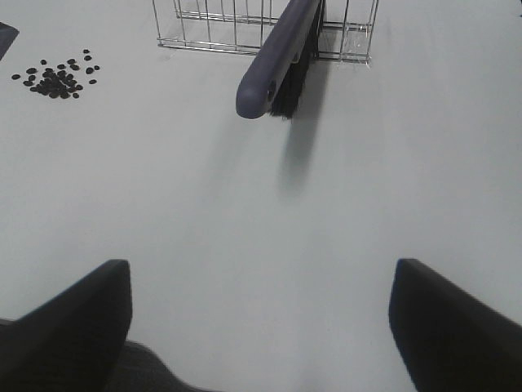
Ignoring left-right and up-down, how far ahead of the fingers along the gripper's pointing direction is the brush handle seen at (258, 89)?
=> 23.0 cm.
